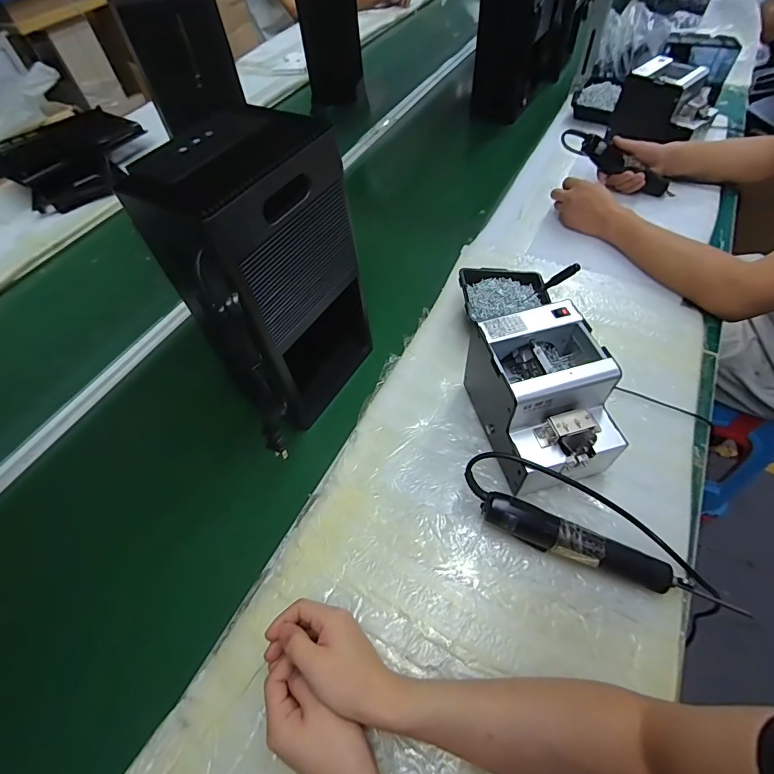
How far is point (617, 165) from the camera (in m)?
0.839
